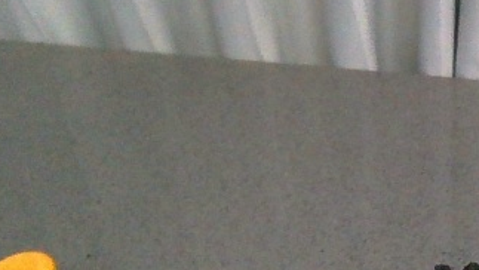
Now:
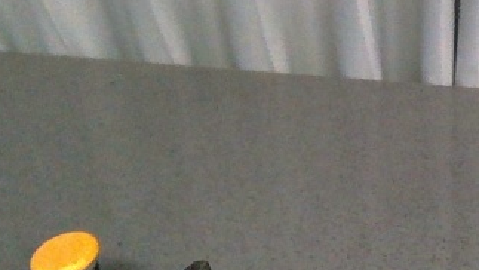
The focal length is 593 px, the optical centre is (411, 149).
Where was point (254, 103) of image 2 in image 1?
[240, 96]
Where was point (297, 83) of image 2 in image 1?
[287, 74]
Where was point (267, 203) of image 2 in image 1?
[251, 210]
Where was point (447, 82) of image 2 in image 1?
[446, 73]
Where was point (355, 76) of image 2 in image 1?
[348, 66]
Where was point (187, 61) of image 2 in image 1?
[170, 49]
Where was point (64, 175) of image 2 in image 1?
[33, 176]
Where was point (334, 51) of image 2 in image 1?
[326, 40]
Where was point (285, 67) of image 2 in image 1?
[274, 55]
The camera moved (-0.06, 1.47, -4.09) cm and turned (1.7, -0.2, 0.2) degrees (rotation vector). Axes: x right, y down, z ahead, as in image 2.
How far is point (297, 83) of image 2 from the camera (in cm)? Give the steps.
In image 1: (287, 74)
Lens distortion: small
Without the rotation = (287, 74) rotated by (-1.7, 0.2, -0.2) degrees = (289, 92)
Disparity in y = 92 - 83 = 9 px, too small to triangulate
Estimated depth ≈ 69.1 cm
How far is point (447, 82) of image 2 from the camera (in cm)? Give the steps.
In image 1: (446, 73)
Lens distortion: small
Without the rotation = (446, 73) rotated by (-1.7, 0.2, -0.2) degrees = (448, 91)
Disparity in y = 91 - 82 = 9 px, too small to triangulate
Estimated depth ≈ 67.9 cm
